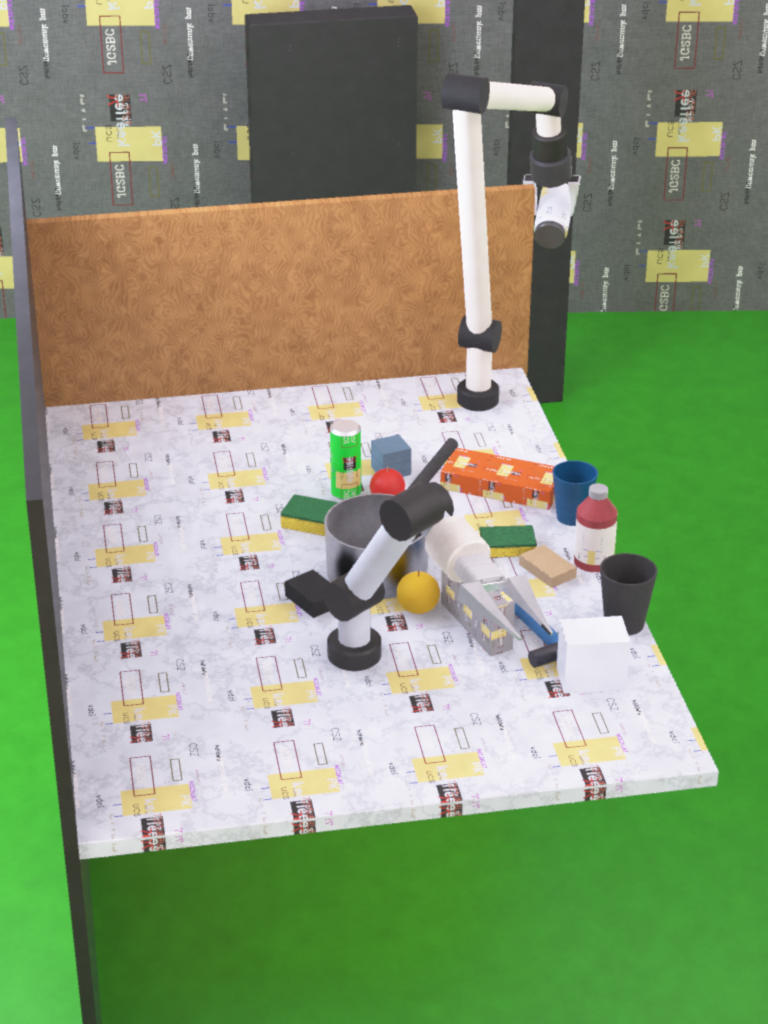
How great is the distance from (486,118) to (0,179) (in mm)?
1388

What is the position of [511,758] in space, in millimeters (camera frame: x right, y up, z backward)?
(183, -354, -2952)

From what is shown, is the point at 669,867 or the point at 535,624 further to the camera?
the point at 669,867

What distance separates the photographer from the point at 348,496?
11.580ft

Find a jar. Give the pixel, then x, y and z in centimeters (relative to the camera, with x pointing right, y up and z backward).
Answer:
[552, 217], at (33.1, 57.8, -403.8)

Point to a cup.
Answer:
(571, 488)

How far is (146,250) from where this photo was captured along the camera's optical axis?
144.67 inches

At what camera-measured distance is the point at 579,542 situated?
3.34 metres

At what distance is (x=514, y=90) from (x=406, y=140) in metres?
2.06

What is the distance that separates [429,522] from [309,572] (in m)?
0.44

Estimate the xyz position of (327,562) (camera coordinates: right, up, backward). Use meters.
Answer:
(-0.091, -0.082, -3.322)

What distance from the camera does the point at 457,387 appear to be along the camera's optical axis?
3.81 m

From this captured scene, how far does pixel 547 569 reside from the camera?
3322mm

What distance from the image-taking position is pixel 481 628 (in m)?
3.16

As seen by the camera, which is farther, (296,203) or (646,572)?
(296,203)

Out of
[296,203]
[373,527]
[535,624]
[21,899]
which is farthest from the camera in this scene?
[21,899]

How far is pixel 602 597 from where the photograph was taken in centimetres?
319.9

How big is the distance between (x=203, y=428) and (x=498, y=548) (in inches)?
26.24

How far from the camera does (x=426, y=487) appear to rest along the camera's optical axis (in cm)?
291.2
